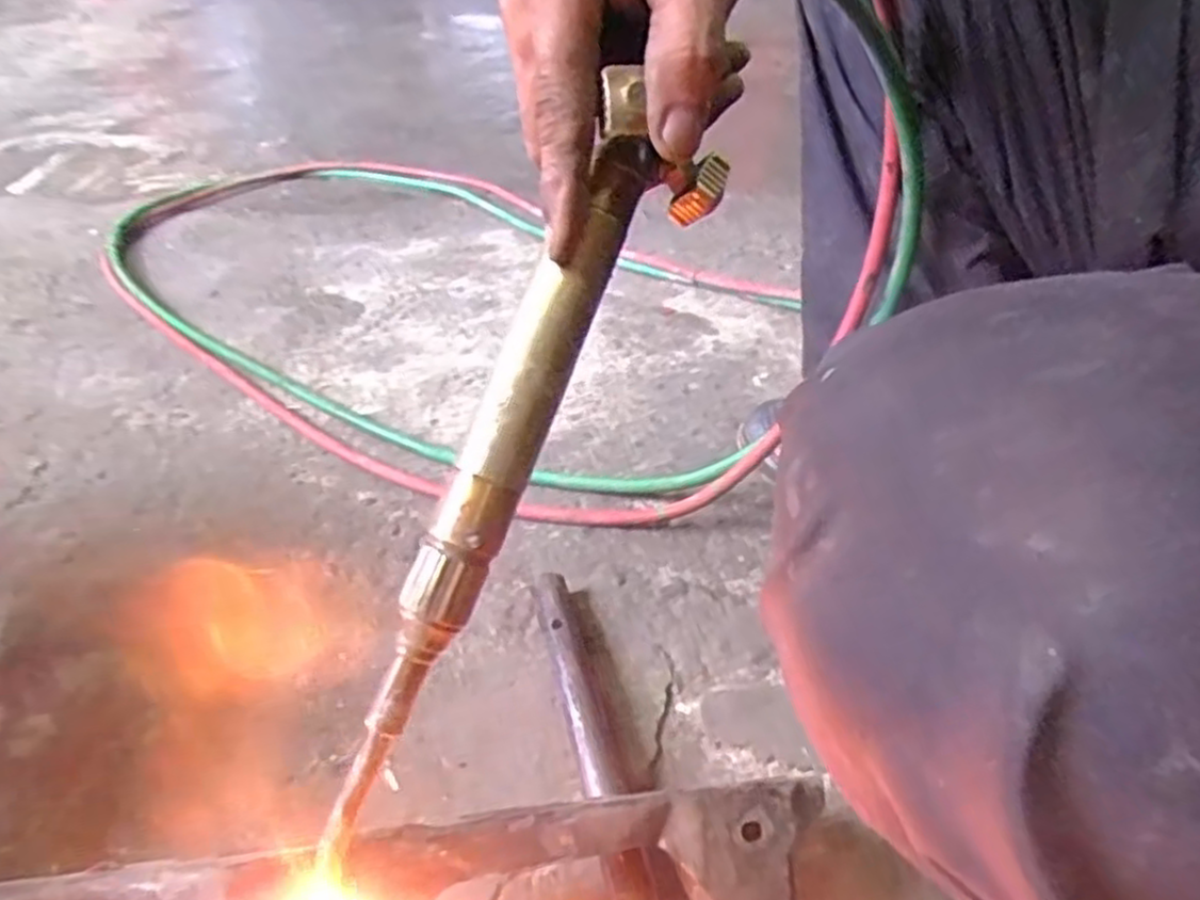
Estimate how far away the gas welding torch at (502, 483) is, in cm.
27.8
